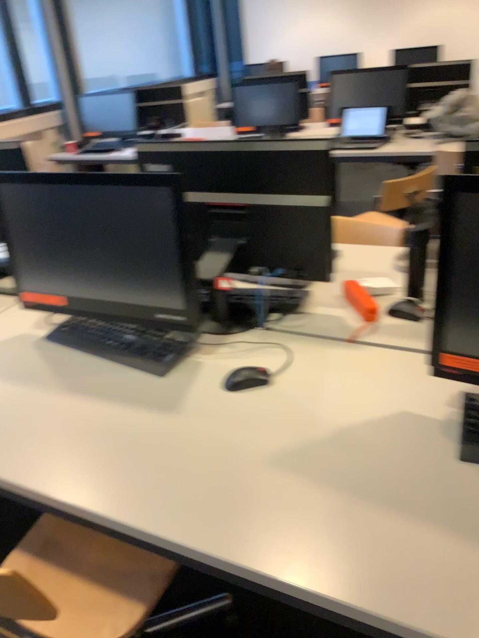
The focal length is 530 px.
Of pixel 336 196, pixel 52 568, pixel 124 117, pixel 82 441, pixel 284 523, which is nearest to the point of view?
pixel 284 523

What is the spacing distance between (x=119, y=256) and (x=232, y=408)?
50 centimetres

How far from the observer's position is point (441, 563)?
2.55 ft

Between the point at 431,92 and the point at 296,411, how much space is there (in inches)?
143

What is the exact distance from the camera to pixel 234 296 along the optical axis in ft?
4.82

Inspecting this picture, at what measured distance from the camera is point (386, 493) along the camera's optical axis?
90 cm

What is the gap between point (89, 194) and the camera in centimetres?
133

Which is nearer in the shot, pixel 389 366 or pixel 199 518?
pixel 199 518

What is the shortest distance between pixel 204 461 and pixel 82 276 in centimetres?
65

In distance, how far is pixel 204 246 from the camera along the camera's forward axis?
150 cm

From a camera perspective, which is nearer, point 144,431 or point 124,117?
point 144,431

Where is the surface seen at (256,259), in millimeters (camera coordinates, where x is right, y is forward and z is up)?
(52, 1509, 149)

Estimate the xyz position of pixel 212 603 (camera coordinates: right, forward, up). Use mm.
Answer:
(-73, 1486, -810)

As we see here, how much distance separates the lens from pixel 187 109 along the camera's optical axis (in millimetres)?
4965

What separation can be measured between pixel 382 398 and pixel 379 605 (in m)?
0.48

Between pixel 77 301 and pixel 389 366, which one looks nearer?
pixel 389 366

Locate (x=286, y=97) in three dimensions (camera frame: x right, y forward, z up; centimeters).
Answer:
(39, 434, 175)

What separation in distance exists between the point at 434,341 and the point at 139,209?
0.78 meters

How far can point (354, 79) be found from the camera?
3.94 metres

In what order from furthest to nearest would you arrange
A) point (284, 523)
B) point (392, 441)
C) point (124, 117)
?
point (124, 117) > point (392, 441) > point (284, 523)

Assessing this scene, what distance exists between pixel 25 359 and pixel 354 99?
10.9 ft

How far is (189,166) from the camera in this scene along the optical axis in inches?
58.0

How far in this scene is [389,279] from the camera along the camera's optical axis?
1.65m
